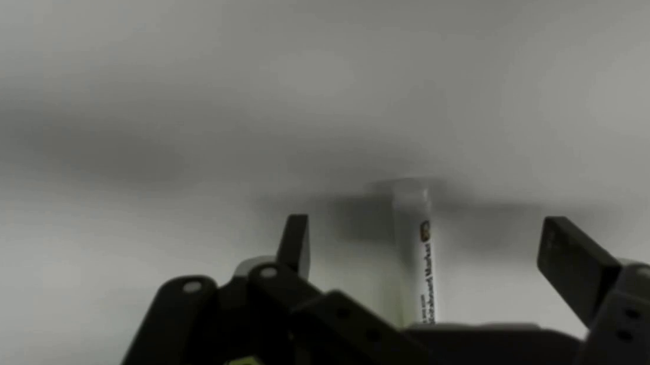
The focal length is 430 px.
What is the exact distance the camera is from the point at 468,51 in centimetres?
14.4

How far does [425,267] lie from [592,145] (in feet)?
0.265

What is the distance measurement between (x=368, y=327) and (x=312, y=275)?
4.47 inches

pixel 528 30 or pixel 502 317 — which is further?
pixel 502 317

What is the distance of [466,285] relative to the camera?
0.193 meters

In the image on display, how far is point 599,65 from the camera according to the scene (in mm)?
141

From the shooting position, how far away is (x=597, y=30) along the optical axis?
0.136m

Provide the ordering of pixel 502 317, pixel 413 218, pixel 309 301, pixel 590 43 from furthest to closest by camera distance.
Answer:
pixel 502 317 → pixel 413 218 → pixel 590 43 → pixel 309 301

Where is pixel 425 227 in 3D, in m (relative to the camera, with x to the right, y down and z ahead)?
(0.041, 0.018, 0.173)

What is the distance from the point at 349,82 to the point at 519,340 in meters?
0.099

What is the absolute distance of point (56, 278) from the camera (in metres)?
0.216

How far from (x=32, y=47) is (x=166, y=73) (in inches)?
1.88

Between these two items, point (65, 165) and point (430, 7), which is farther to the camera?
point (65, 165)

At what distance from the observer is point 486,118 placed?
0.154 meters

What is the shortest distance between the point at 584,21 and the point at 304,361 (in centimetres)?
13.3

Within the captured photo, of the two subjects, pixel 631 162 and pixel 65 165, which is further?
pixel 65 165

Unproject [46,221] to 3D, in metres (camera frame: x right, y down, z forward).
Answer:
(-0.124, 0.017, 0.199)

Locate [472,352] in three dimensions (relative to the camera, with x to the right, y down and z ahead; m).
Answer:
(0.030, 0.035, 0.087)

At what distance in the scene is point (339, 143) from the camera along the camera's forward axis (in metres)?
0.165

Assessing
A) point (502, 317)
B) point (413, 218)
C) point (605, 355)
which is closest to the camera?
point (605, 355)

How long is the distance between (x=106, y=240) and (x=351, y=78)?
134mm

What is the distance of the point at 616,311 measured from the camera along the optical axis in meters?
0.089

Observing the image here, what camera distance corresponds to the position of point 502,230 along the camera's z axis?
0.580 feet
